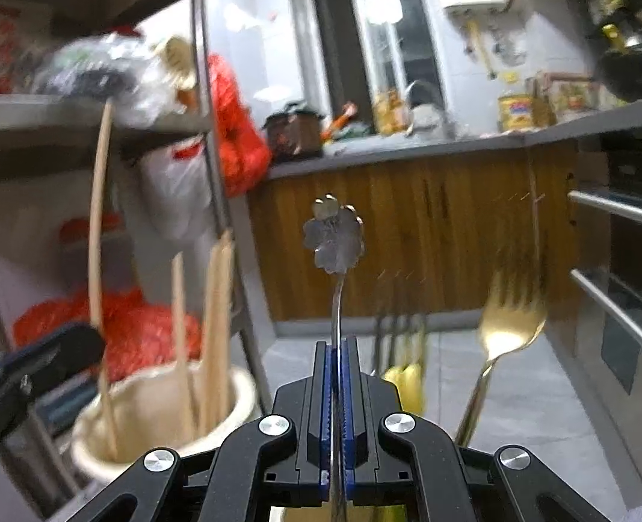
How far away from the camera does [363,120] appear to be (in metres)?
2.051

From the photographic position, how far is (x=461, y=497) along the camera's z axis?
0.177 ft

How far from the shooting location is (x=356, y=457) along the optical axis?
0.235 feet

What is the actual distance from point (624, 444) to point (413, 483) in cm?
86.1

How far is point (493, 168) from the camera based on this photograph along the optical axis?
1.295 meters

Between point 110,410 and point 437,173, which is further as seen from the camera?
point 437,173

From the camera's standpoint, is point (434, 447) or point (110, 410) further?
point (110, 410)

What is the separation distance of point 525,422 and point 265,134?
1.552 m

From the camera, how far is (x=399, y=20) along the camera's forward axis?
183.4cm

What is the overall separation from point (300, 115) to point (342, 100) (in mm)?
590

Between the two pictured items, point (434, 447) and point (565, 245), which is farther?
point (565, 245)

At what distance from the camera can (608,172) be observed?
61.1cm

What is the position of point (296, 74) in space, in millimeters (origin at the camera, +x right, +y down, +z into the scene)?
(-143, -1012, 1828)

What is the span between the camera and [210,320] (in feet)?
0.516

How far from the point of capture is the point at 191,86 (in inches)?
45.17

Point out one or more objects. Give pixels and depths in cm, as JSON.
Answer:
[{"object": "gold fork", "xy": [509, 315], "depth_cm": 12.6}, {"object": "silver spoon", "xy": [334, 239], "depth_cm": 14.9}]

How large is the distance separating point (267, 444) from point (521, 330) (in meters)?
0.100

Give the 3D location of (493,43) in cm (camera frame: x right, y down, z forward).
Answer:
(90.9, -117.2, 157.8)
